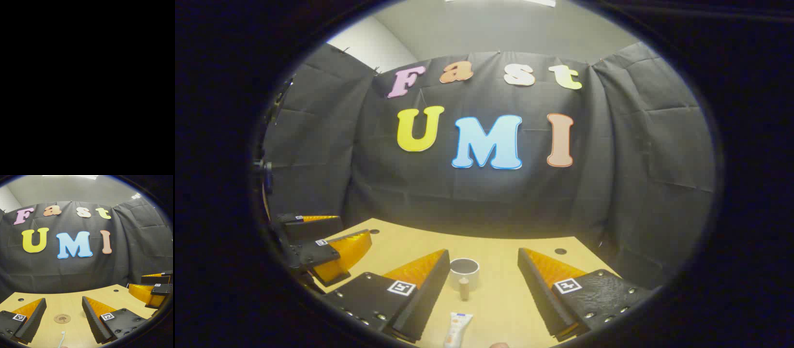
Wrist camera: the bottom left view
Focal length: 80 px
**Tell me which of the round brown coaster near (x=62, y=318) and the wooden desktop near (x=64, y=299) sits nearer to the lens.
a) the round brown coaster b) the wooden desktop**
a) the round brown coaster

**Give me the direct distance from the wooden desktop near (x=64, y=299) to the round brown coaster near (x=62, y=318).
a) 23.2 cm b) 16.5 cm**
a) 23.2 cm

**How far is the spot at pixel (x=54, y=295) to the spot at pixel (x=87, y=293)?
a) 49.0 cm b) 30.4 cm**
b) 30.4 cm

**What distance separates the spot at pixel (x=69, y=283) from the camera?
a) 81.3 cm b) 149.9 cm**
a) 81.3 cm

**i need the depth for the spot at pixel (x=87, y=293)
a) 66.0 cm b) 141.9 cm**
a) 66.0 cm

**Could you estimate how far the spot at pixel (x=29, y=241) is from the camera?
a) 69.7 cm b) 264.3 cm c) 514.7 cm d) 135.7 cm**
a) 69.7 cm

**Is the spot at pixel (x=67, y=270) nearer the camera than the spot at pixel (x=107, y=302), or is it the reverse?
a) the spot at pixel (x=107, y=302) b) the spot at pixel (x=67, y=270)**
a) the spot at pixel (x=107, y=302)

